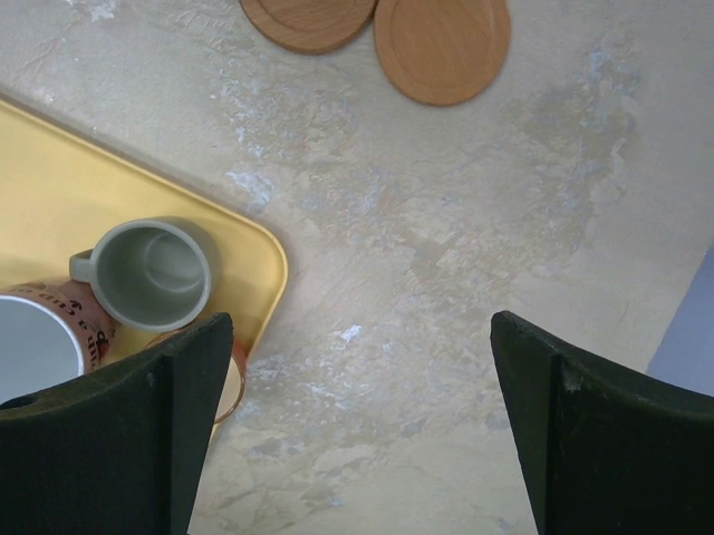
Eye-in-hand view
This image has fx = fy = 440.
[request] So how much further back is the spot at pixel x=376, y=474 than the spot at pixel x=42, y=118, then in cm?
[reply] 9 cm
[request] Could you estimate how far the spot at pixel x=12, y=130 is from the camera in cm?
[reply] 27 cm
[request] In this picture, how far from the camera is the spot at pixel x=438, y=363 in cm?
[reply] 34 cm
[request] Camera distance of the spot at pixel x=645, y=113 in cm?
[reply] 31 cm
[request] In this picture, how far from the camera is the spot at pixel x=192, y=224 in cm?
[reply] 28 cm
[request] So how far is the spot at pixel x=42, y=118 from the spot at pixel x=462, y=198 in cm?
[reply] 28 cm
